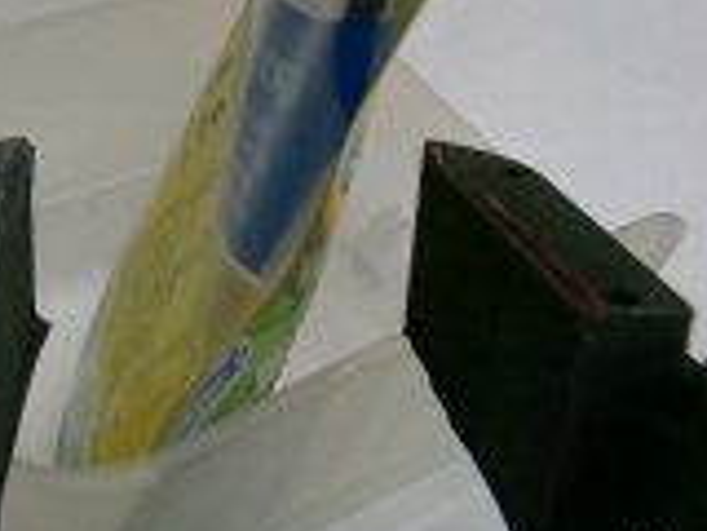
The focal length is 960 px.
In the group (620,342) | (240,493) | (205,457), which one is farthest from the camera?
(240,493)

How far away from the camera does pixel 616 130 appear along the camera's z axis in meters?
0.33

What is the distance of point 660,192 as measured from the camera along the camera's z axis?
0.32m

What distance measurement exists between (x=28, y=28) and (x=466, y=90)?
16.2cm

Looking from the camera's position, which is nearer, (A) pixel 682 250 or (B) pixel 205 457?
(B) pixel 205 457

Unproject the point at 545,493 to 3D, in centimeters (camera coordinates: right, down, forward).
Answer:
(1.4, 1.8, 8.3)

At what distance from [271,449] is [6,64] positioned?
0.379 ft

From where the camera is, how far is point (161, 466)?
13.1 cm

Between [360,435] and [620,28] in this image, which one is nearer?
[360,435]

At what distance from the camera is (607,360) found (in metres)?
0.08

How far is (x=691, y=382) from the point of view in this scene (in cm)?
7.6

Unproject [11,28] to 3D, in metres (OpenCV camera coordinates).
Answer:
(-0.077, -0.053, 0.204)

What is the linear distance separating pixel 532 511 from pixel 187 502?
7.6 cm

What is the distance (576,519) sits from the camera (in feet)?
0.27

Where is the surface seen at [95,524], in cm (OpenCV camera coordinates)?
(-3.6, 3.7, 13.5)

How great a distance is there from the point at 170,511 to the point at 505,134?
7.94 inches

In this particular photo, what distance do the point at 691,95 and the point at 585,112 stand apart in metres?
0.04

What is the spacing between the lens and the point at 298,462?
16.6 cm

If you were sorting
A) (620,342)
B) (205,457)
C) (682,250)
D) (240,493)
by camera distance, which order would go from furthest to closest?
(682,250) → (240,493) → (205,457) → (620,342)

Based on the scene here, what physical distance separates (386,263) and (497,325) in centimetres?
17.1

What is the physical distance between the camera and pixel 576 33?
1.186ft

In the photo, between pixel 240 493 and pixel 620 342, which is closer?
pixel 620 342

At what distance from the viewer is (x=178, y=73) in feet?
0.80
